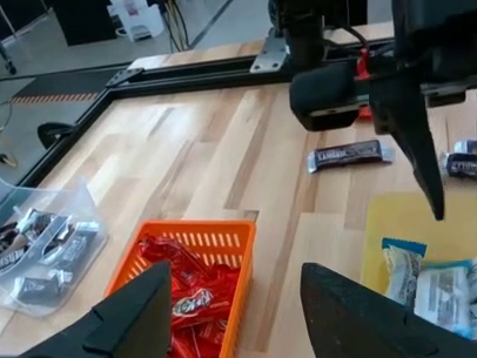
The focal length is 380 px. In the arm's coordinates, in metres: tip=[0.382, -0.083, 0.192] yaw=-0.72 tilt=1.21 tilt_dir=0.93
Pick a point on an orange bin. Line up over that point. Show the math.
Orange bin: pixel (219, 240)
Spot straight below the gripper: below the picture
Gap right in the picture ≈ -0.031 m
Gap up in the picture ≈ 0.172 m
Picture right, in the arm's axes = (cos(yaw), sin(yaw)) = (cos(-0.72), sin(-0.72)) = (0.752, -0.659)
Picture up, in the arm's axes = (-sin(yaw), cos(yaw)) = (0.659, 0.752)
Move = gap right × picture right + gap up × picture up = -0.031 × (0.752, -0.659) + 0.172 × (0.659, 0.752) = (0.090, 0.150) m
Target = tip + move = (0.382, -0.083) + (0.090, 0.150) = (0.472, 0.067) m
Length of the move = √(0.090² + 0.150²) = 0.175 m
Lined up before moving (within 0.02 m)? 0.175 ≥ 0.02, so no
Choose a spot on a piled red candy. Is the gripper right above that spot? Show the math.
Piled red candy: pixel (203, 284)
Spot straight below the gripper: below the picture
Gap right in the picture ≈ -0.047 m
Gap up in the picture ≈ 0.129 m
Picture right, in the arm's axes = (cos(yaw), sin(yaw)) = (cos(-0.72), sin(-0.72)) = (0.752, -0.659)
Picture up, in the arm's axes = (-sin(yaw), cos(yaw)) = (0.659, 0.752)
Move = gap right × picture right + gap up × picture up = -0.047 × (0.752, -0.659) + 0.129 × (0.659, 0.752) = (0.050, 0.128) m
Target = tip + move = (0.382, -0.083) + (0.050, 0.128) = (0.432, 0.045) m
Length of the move = √(0.050² + 0.128²) = 0.137 m
Lined up (within 0.02 m)? 0.137 ≥ 0.02, so no
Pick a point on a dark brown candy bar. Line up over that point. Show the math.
Dark brown candy bar: pixel (362, 152)
Spot straight below the gripper: below the picture
Gap right in the picture ≈ 0.131 m
Gap up in the picture ≈ 0.290 m
Picture right, in the arm's axes = (cos(yaw), sin(yaw)) = (cos(-0.72), sin(-0.72)) = (0.752, -0.659)
Picture up, in the arm's axes = (-sin(yaw), cos(yaw)) = (0.659, 0.752)
Move = gap right × picture right + gap up × picture up = 0.131 × (0.752, -0.659) + 0.290 × (0.659, 0.752) = (0.290, 0.132) m
Target = tip + move = (0.382, -0.083) + (0.290, 0.132) = (0.672, 0.049) m
Length of the move = √(0.290² + 0.132²) = 0.319 m
Lined up before moving (within 0.02 m)? 0.319 ≥ 0.02, so no
